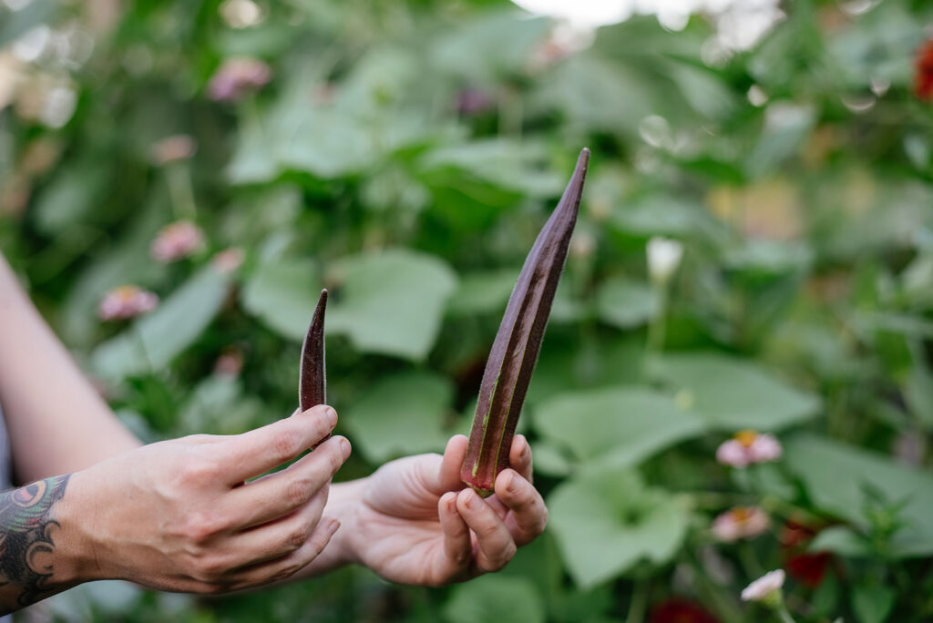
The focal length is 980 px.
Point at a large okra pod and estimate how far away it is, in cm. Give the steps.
Position in the image: (518, 342)
Edges: (474, 488), (583, 149)
Apparent span = √((583 - 474)² + (488 - 149)²) = 356 px
Physical span ≈ 19.0 cm
Distance = focal length · physical span / apparent span = 980 · 19.0 / 356 = 52.3 cm
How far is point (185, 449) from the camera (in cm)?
49.1
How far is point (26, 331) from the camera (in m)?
0.708
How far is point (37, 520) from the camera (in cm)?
52.2
